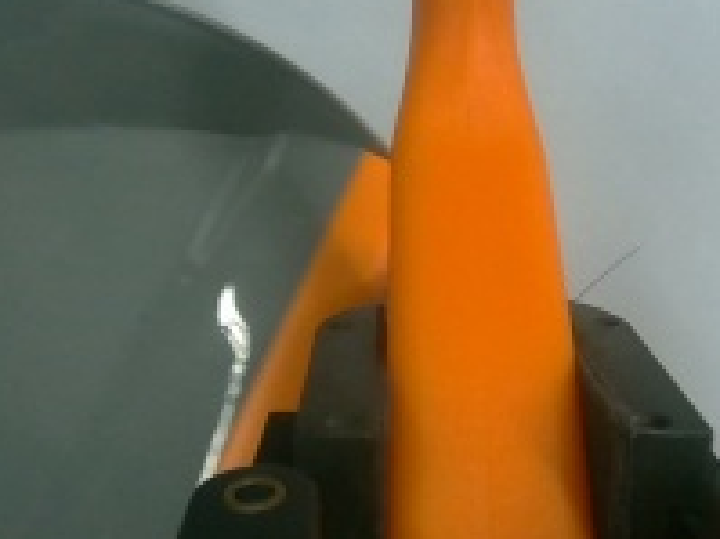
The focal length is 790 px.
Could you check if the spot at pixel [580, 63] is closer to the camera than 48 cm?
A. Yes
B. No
A. Yes
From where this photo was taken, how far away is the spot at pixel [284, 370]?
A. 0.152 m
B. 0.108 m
A. 0.152 m
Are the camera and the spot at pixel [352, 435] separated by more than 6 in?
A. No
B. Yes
A. No
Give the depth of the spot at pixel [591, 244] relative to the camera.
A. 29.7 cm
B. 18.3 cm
B. 18.3 cm
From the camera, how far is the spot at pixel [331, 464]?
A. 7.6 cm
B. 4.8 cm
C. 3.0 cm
A. 7.6 cm
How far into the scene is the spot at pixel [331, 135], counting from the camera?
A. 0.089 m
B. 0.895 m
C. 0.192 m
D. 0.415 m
C. 0.192 m
